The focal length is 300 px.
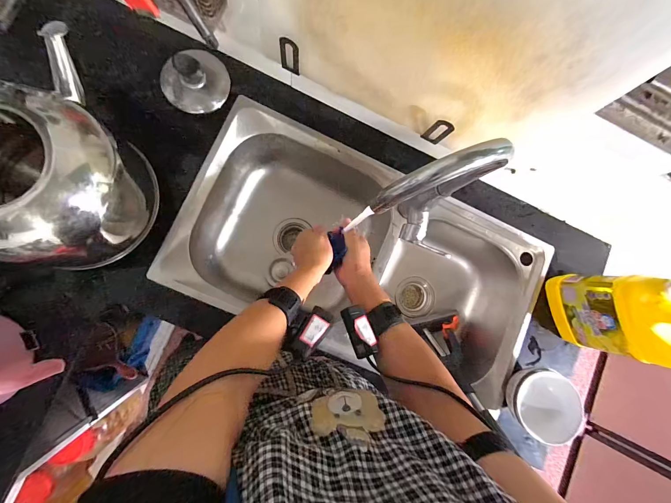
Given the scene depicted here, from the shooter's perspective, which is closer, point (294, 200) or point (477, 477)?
point (477, 477)

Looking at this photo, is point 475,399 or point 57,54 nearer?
point 57,54

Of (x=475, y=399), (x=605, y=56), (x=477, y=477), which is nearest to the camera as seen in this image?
(x=477, y=477)

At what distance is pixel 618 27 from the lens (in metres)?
0.284

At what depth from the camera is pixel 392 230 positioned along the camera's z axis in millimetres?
640

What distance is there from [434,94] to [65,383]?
1.048m

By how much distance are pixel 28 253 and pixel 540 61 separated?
0.701 meters

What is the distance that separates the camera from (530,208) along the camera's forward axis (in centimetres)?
65.4

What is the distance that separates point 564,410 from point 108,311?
3.826 feet

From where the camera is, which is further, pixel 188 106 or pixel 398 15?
pixel 188 106

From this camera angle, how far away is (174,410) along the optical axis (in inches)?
9.32

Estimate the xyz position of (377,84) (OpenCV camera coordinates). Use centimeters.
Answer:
(6.1, -24.3, 44.2)

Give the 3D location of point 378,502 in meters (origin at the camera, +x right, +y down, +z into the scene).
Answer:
(0.031, 0.182, 0.219)

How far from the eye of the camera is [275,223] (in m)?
0.788

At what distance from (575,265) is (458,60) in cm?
55.6

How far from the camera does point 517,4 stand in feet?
0.955

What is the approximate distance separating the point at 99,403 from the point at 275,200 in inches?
29.60

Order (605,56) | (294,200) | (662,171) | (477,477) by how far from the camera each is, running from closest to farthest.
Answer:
1. (477,477)
2. (605,56)
3. (662,171)
4. (294,200)

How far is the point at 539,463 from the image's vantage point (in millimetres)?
618

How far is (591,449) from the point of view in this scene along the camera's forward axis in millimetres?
1235

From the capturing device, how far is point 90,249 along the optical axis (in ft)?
1.639

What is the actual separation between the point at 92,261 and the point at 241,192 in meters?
0.335

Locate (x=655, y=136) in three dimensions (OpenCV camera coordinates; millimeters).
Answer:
(435, -156, 411)
